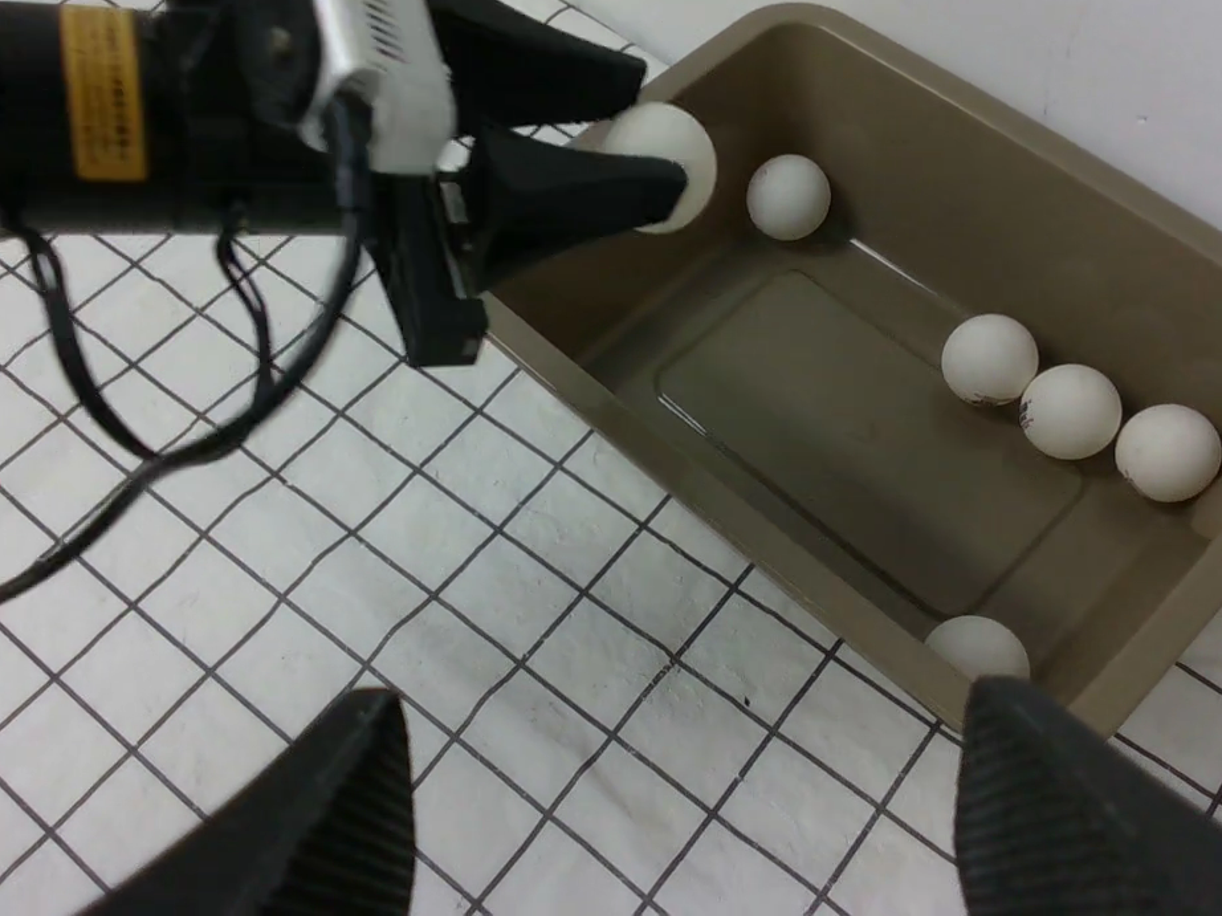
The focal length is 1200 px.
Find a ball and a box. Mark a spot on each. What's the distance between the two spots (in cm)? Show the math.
Ball: pixel (1071, 400), depth: about 49.5 cm
Box: pixel (741, 347), depth: about 55.8 cm
Difference in the image plane: about 13.3 cm
Depth difference = 55.8 - 49.5 = 6.3 cm
Total distance = sqrt(difference in the image plane^2 + depth difference^2) = sqrt(13.3^2 + 6.3^2) = 14.7 cm
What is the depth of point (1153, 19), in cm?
44.4
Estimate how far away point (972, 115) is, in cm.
50.2
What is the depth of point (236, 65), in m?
0.290
